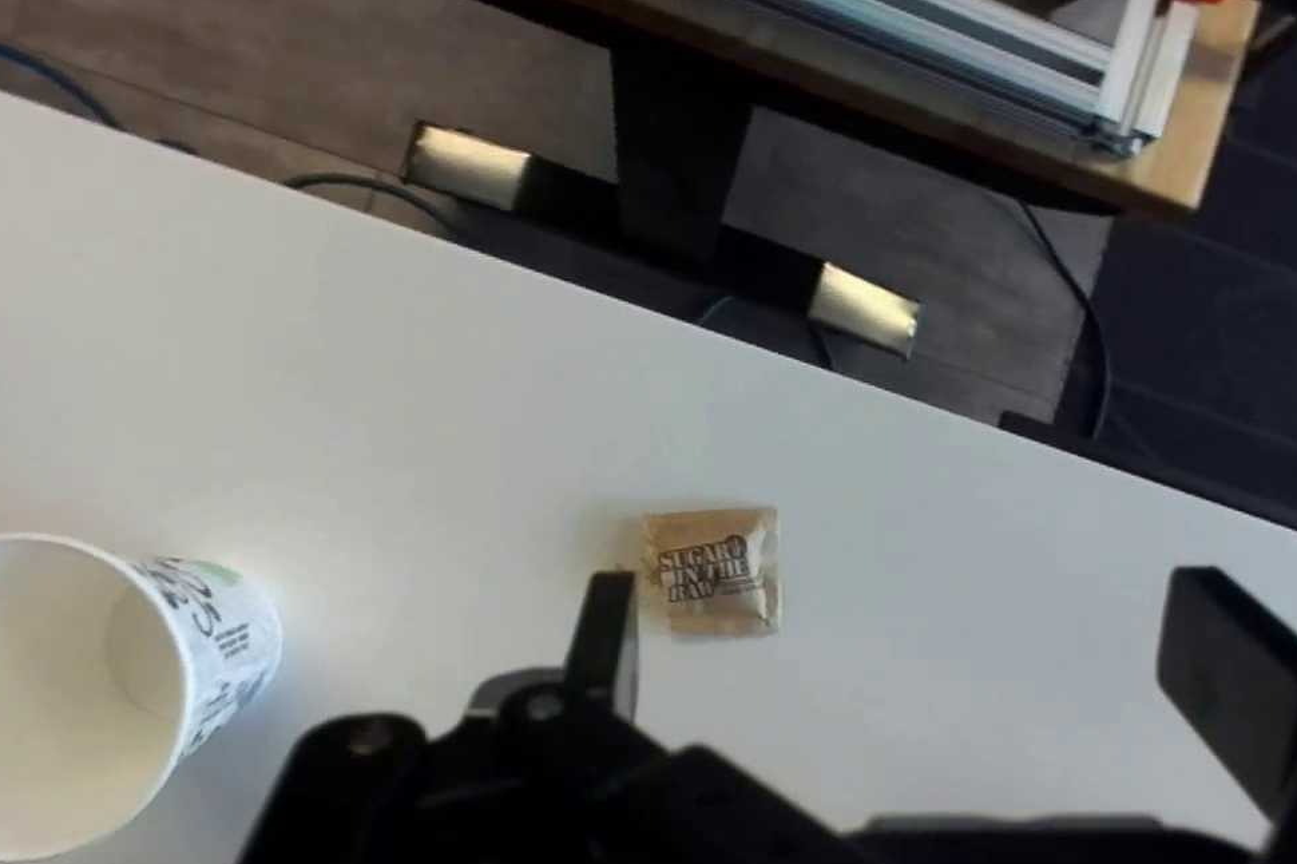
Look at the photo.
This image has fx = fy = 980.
Q1. From this view, does the creased brown pack at pixel x=710, y=549 appear narrower than 4 inches? Write 1 for yes and 0 for no.
A1. 1

Q2. If the paper cup at pixel x=63, y=662 were picked up and set down at the creased brown pack at pixel x=710, y=549, which way would it have moved across the image: left or right?
A2. Right

